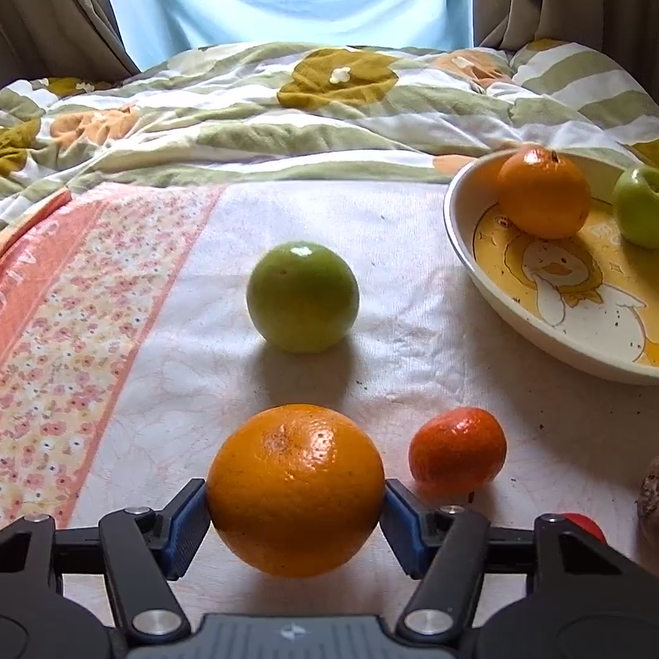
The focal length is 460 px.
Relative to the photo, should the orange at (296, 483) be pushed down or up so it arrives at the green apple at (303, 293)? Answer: up
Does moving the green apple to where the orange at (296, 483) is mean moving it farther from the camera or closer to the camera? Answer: closer
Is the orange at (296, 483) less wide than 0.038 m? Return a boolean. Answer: false
